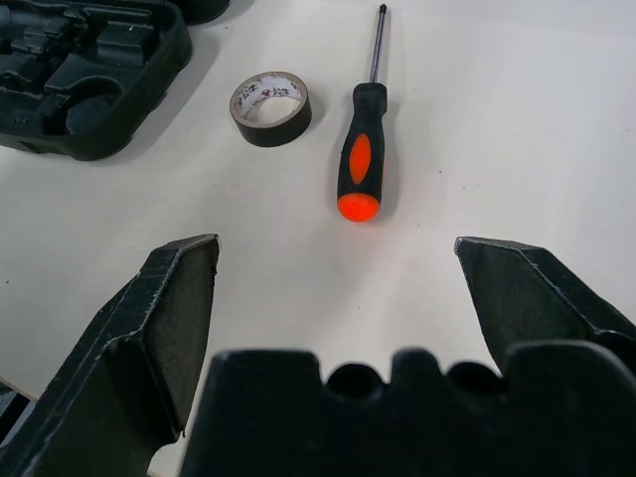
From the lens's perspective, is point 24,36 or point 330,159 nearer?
point 330,159

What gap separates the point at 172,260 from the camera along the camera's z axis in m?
0.07

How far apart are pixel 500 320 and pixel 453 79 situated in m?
0.22

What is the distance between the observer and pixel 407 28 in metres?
0.29

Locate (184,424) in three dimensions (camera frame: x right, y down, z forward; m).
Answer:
(-0.023, 0.034, 0.070)

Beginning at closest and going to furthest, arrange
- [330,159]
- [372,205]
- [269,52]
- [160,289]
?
[160,289] < [372,205] < [330,159] < [269,52]

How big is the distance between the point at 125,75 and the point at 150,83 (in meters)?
0.03

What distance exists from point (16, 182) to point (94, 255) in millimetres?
102

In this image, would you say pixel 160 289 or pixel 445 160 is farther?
pixel 445 160

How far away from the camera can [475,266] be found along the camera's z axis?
0.10 meters

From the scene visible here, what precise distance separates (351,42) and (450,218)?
0.16 metres

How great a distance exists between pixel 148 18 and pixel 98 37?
43 millimetres

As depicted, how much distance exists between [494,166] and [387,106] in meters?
0.07

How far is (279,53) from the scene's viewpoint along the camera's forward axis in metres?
0.30

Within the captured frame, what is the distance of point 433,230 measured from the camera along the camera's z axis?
21.4cm

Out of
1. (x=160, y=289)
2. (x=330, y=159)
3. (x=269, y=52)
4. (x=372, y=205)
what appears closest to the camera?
(x=160, y=289)

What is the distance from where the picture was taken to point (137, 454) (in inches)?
2.44

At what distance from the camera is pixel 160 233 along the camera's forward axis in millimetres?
241

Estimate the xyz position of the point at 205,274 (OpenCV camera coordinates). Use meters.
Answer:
(-0.025, 0.009, 0.091)

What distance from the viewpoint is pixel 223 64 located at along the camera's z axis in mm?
304

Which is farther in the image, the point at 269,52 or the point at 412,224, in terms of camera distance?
the point at 269,52

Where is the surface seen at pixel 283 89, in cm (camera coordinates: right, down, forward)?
(-2.0, -10.1, 27.0)

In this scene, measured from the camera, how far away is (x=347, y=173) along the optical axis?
21.5 cm
